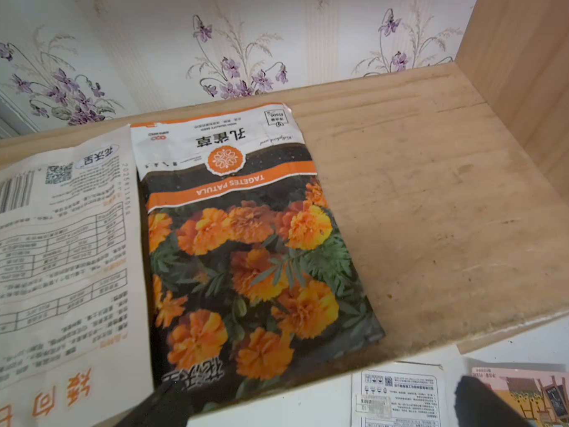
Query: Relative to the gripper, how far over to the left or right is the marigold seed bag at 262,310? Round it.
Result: About 1 inch to the left, I think.
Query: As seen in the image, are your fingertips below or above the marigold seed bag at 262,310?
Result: In the image, the fingertips are below the marigold seed bag at 262,310.
